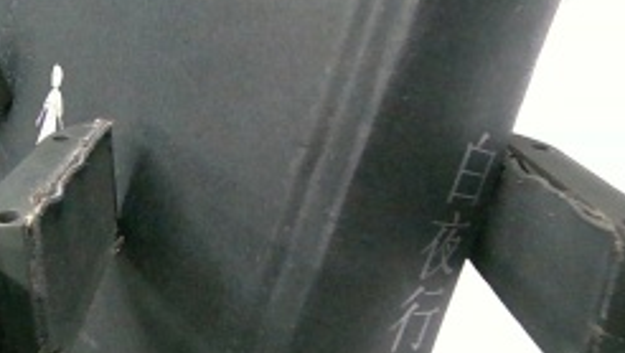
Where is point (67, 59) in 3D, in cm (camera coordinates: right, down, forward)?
(-5.8, -2.8, 12.4)

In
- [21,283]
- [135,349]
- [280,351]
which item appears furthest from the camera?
[135,349]

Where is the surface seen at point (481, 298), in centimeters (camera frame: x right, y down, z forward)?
(5.2, 3.8, 18.4)

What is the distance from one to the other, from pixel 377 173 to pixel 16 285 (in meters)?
0.048

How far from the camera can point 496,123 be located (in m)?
0.085

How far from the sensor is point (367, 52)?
0.242ft

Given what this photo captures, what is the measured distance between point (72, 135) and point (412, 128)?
0.051m

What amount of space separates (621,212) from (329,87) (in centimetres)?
3.9

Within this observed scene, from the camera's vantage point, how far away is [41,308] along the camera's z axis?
0.065 m

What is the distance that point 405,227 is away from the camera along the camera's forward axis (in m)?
0.084

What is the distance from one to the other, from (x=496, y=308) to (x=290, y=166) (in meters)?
0.124

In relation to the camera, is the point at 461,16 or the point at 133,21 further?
the point at 133,21

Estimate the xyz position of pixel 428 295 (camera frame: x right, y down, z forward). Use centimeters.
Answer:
(1.8, 1.9, 9.3)

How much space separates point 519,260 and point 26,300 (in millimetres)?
66

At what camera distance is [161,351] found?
0.098m

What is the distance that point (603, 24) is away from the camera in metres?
0.257

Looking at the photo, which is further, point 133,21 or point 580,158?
point 580,158

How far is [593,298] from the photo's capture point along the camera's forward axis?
72 mm

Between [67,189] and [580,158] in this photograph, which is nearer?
[67,189]

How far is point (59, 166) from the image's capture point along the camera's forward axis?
0.240 ft

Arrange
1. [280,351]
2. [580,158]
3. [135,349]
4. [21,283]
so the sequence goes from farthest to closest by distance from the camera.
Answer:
[580,158]
[135,349]
[280,351]
[21,283]

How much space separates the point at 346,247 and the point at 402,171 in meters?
0.013

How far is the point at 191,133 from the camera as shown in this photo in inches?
3.71
